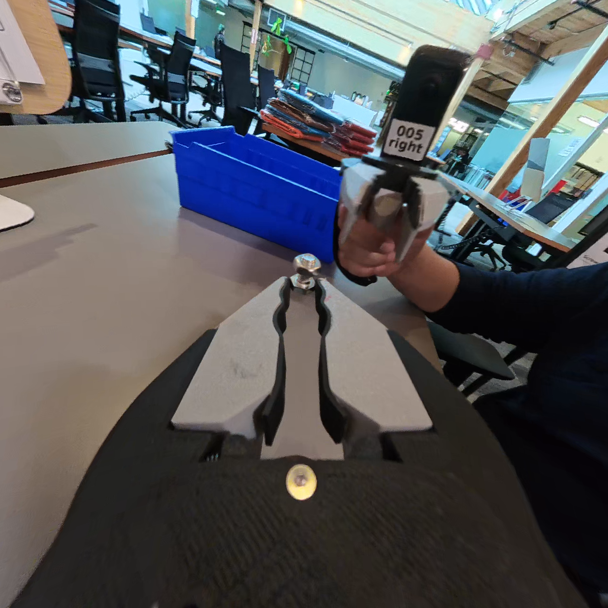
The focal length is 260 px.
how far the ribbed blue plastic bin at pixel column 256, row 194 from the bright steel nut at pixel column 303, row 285 11.1 in
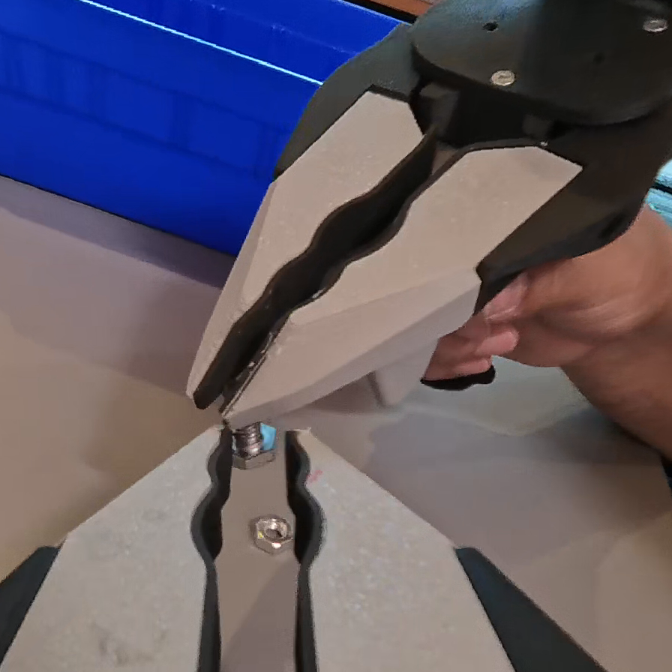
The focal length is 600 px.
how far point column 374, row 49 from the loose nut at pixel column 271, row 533 6.2 in
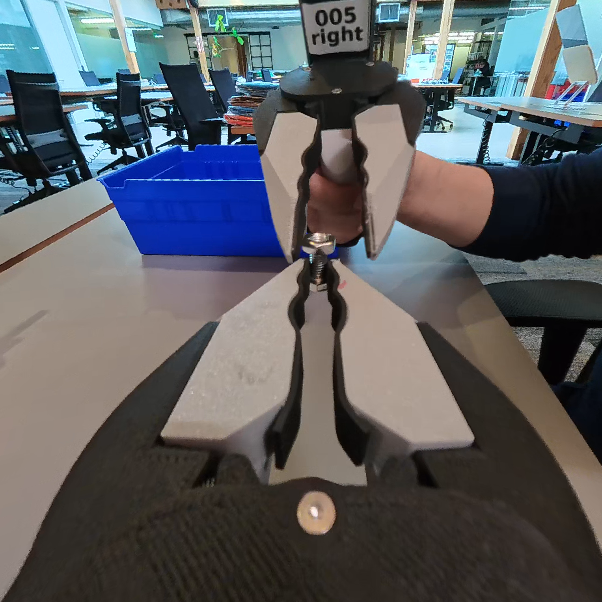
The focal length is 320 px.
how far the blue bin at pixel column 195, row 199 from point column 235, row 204 1.8 in
